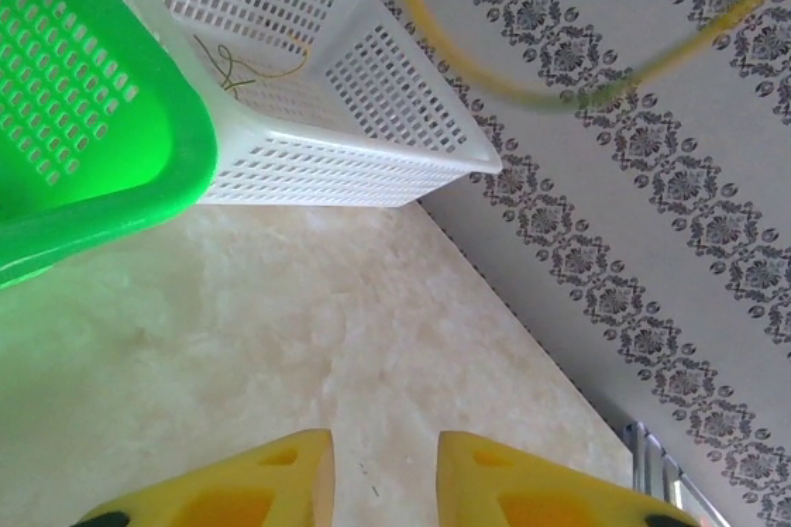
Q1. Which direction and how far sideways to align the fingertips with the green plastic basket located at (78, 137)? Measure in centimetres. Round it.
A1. That's 14 cm left.

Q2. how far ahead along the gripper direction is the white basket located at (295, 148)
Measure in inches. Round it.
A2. 9 in ahead.

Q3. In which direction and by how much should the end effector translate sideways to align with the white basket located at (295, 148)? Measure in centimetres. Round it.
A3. Best guess: 5 cm left.

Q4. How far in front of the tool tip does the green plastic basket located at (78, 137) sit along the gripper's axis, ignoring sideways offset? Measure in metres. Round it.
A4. I'd say 0.19 m.

